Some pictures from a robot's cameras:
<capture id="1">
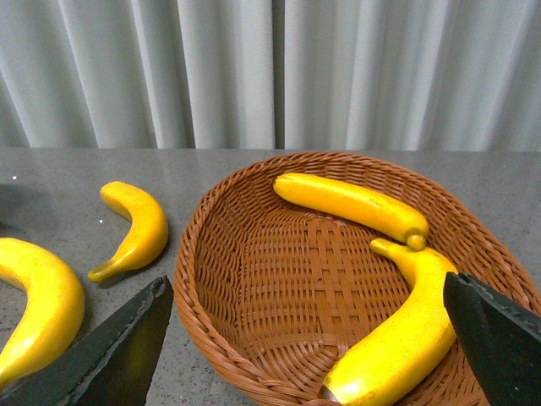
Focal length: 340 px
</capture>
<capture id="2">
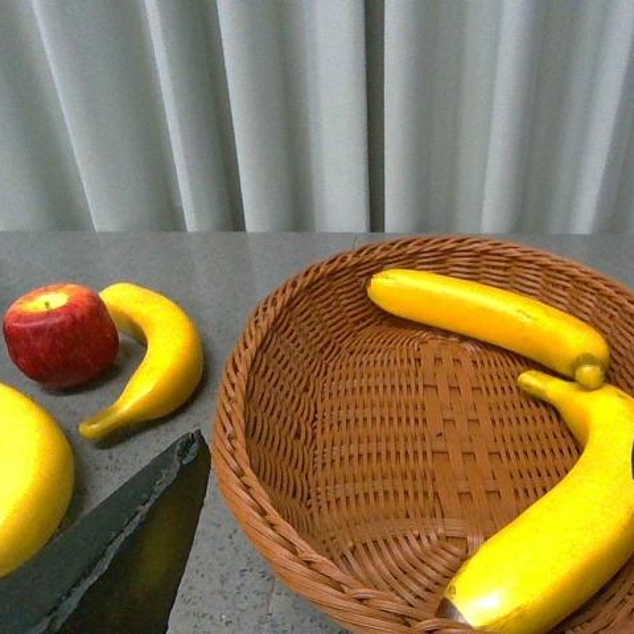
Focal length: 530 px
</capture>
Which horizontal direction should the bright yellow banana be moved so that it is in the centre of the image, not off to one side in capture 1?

left

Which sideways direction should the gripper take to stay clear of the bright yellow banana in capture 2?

right

